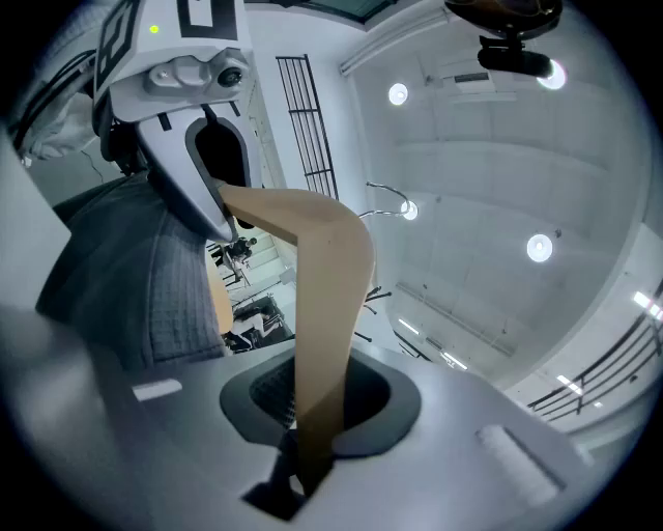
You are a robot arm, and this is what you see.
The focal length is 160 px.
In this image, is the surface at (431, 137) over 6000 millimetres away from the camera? no
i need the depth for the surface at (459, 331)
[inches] Its depth is about 168 inches.
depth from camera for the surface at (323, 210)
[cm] That's 10 centimetres.
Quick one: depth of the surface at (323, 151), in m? 3.59 metres.
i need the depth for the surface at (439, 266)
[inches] Looks like 174 inches.
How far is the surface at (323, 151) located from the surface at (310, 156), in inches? That's roughly 15 inches.
